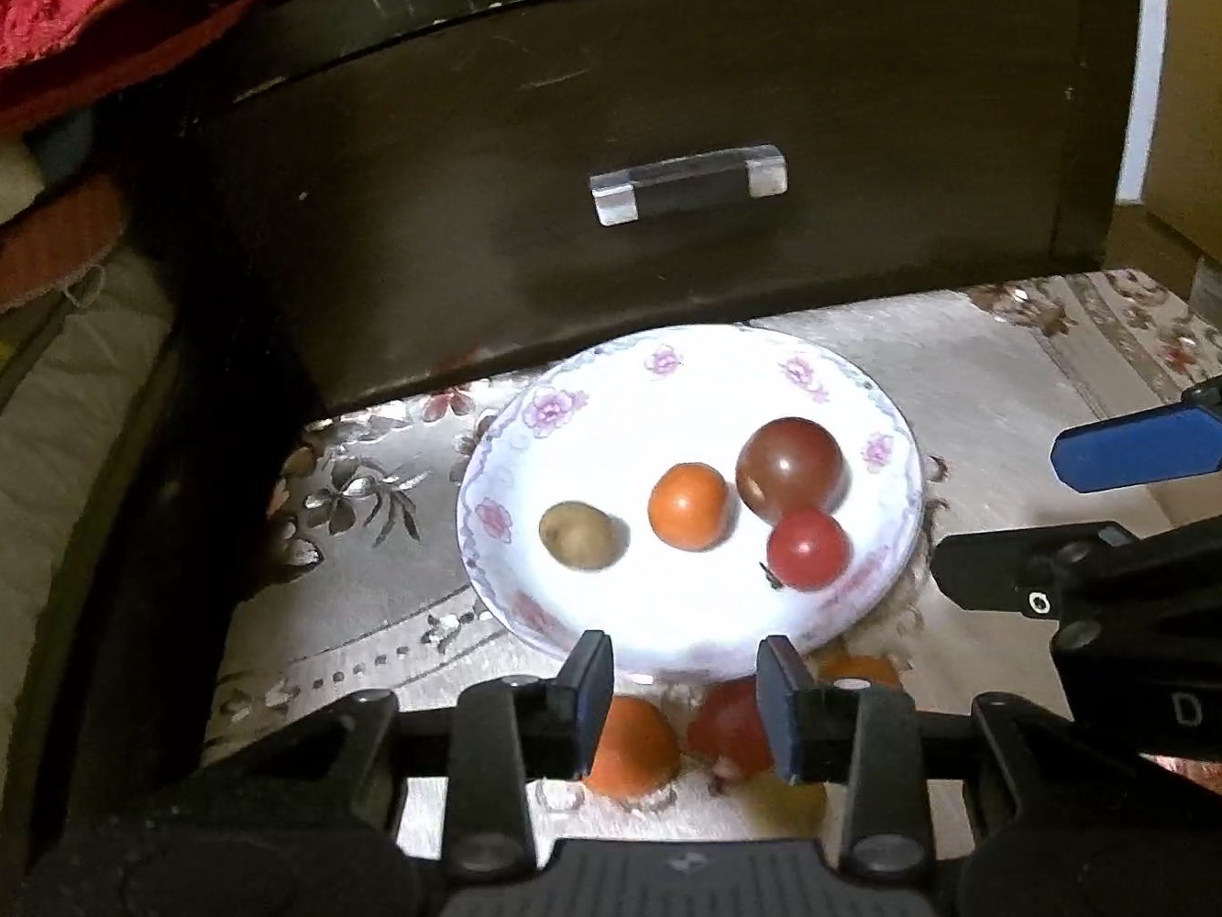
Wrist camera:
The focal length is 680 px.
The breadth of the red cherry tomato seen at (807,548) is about 2.9 cm.
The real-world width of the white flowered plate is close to 18.0 cm.
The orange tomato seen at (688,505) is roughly 3.3 cm across.
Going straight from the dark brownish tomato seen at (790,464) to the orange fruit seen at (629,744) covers 11.4 cm.
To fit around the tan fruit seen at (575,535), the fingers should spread 3.5 cm.
